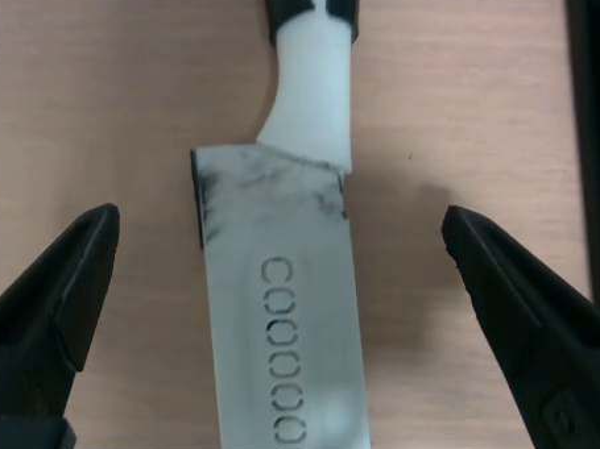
The surface at x=219, y=104 and the surface at x=253, y=302: which one is nearer to the camera?
surface at x=253, y=302
what's the real distance the surface at x=253, y=302 to the surface at x=438, y=440
Measure in centimetres.
7.3
Tell me the distance from the viewpoint to the surface at x=438, y=440. Measure in centimetres.
13.8
